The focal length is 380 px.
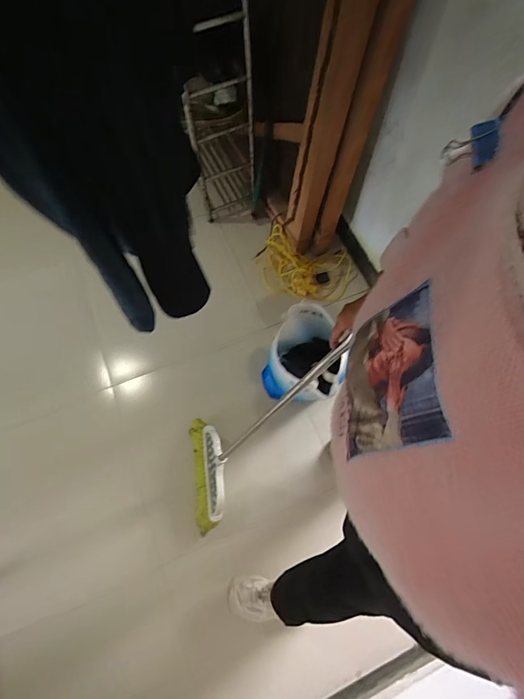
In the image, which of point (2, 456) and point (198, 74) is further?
point (2, 456)

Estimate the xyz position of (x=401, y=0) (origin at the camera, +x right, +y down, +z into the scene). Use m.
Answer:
(0.293, -0.731, 0.795)

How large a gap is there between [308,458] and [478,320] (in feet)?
3.468

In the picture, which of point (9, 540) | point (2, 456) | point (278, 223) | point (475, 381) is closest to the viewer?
point (475, 381)

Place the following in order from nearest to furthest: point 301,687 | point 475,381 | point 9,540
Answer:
1. point 475,381
2. point 301,687
3. point 9,540

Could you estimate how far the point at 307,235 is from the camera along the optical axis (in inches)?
55.21

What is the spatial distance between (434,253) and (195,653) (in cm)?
120.9

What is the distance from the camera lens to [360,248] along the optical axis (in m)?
1.445

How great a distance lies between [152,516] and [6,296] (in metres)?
1.322

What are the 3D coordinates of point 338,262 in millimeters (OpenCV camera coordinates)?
(290, -329, 1443)

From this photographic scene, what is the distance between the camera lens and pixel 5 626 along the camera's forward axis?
103.0 centimetres

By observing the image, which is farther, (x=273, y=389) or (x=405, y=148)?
(x=273, y=389)

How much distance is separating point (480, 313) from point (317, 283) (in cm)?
123.3

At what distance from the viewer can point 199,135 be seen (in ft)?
4.085

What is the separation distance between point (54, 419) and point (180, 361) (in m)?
0.439

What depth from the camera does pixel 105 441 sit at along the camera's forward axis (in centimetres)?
121.7

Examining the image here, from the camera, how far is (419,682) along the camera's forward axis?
86.9cm

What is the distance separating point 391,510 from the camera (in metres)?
0.249

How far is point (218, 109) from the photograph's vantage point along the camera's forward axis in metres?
1.174

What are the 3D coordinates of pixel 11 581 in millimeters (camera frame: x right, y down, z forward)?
(-697, 646, 1057)

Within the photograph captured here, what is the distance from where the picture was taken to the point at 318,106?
991 mm

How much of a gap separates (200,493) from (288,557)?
12.41 inches

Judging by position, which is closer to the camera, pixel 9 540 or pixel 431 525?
pixel 431 525
